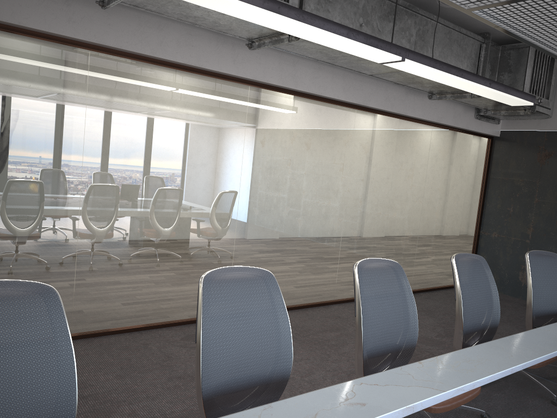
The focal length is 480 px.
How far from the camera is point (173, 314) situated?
4.64 metres

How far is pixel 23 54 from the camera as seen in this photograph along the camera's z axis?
358 cm

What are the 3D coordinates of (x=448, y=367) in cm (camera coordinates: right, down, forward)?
(83, 77, 235)

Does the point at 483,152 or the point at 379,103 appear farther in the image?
the point at 483,152

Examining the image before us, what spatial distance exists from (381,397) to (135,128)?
3.12 m

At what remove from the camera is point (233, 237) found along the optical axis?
4947mm

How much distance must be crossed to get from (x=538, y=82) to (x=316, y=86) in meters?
2.60

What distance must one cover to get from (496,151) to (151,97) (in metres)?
5.73

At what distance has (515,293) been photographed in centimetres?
737

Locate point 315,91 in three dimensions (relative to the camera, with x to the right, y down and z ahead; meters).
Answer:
(0.40, -1.26, 5.19)

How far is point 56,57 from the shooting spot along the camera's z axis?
3721mm

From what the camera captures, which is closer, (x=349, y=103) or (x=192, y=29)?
(x=192, y=29)

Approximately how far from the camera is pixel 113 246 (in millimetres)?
4194

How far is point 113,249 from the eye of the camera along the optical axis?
13.8ft

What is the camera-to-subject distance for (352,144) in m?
5.82

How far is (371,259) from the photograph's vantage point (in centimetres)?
277

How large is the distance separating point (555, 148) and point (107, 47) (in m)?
6.22

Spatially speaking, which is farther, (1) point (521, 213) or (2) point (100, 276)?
(1) point (521, 213)

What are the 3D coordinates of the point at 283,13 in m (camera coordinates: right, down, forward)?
(0.03, -1.09, 2.69)

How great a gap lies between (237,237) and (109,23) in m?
2.30

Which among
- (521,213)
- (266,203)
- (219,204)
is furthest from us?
(521,213)

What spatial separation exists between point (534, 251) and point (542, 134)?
3948 mm

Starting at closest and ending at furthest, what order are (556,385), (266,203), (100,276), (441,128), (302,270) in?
(556,385) → (100,276) → (266,203) → (302,270) → (441,128)
